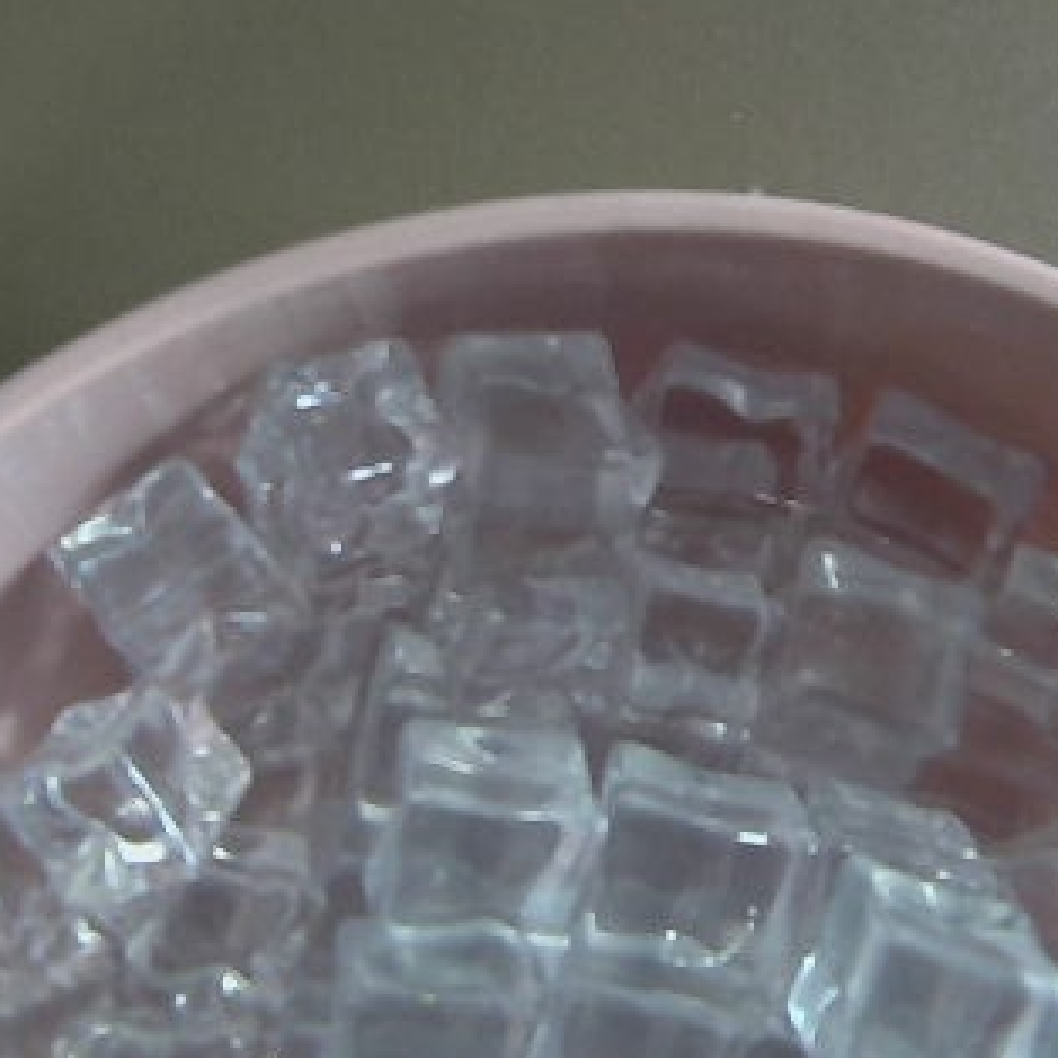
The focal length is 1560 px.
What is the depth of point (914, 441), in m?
0.20
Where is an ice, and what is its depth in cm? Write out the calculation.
Pixel: (488, 839)
Edge pixels: (395, 819), (593, 838)
Span in pixels = sqrt((593 - 395)^2 + (838 - 819)^2) = 199 px
Actual span: about 2.3 cm
Distance from the camera = focal length * actual span / span in pixels = 1560 * 2.3 / 199 = 18.0 cm
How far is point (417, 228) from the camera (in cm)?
13.5
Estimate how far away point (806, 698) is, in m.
0.19
